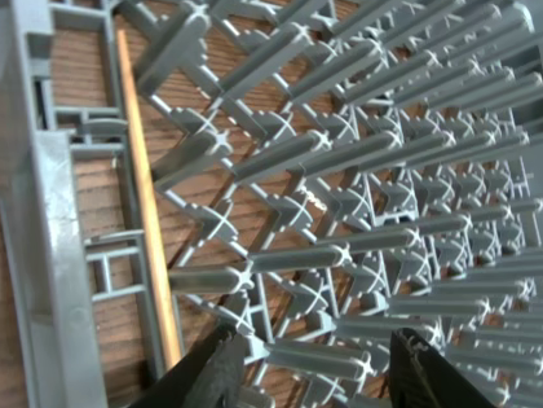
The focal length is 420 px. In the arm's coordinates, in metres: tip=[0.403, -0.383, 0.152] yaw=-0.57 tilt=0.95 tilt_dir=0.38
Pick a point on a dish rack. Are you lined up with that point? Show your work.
Dish rack: pixel (444, 264)
Where the gripper would land if lowered straight down: (123, 324)
Gap right in the picture: about 0.252 m
Gap up in the picture: about 0.048 m
Picture right, in the arm's axes = (cos(yaw), sin(yaw)) = (cos(-0.57), sin(-0.57)) = (0.842, -0.540)
Picture up, in the arm's axes = (-sin(yaw), cos(yaw)) = (0.540, 0.842)
Move = gap right * picture right + gap up * picture up = 0.252 * (0.842, -0.540) + 0.048 * (0.540, 0.842) = (0.238, -0.096) m
New position = tip + move = (0.403, -0.383) + (0.238, -0.096) = (0.641, -0.479) m
Distance to move = sqrt(0.238^2 + (-0.096)^2) = 0.257 m
Lined up (within 0.02 m)? 0.257 >= 0.02, so no
